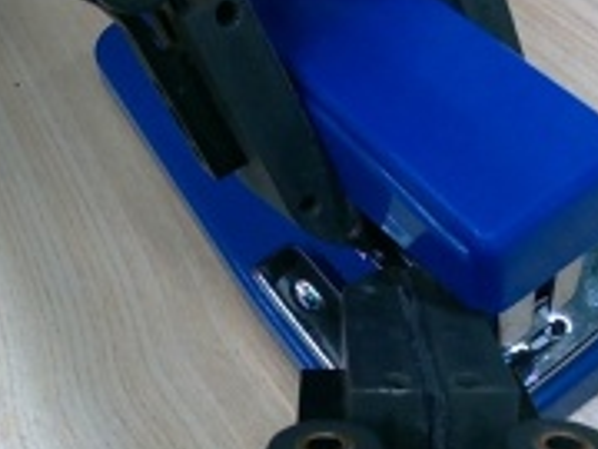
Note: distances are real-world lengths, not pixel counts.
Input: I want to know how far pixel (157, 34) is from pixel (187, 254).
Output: Looks like 6.5 centimeters.
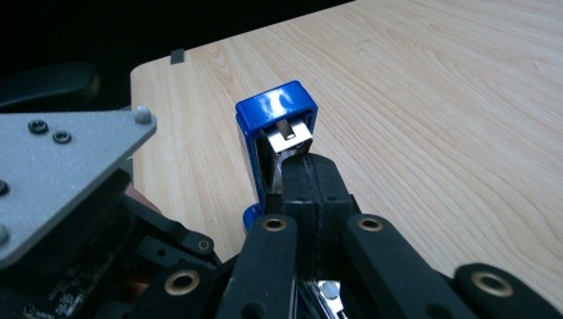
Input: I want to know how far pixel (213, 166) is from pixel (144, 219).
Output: Looks like 12.8 centimeters.
